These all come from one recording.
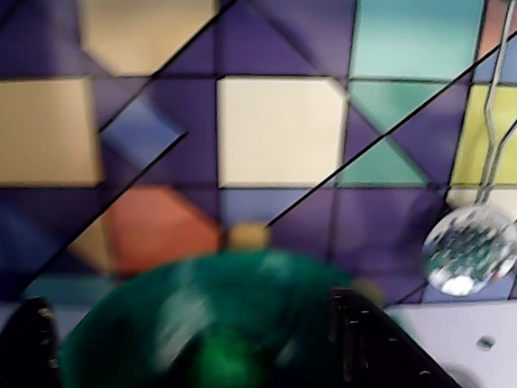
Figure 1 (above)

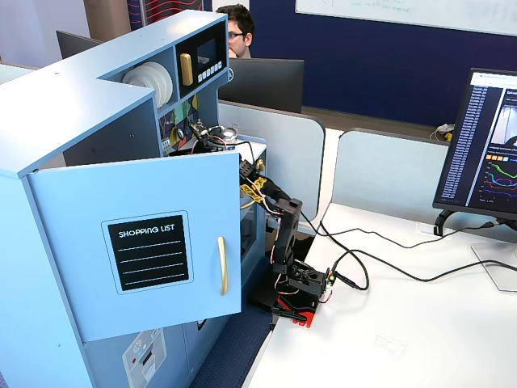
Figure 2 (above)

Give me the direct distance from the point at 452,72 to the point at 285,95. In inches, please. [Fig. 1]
2.8 inches.

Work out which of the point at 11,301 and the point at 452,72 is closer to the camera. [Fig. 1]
The point at 452,72.

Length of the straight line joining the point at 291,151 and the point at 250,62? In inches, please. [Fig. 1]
1.7 inches.

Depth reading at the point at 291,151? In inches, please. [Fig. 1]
9.9 inches.

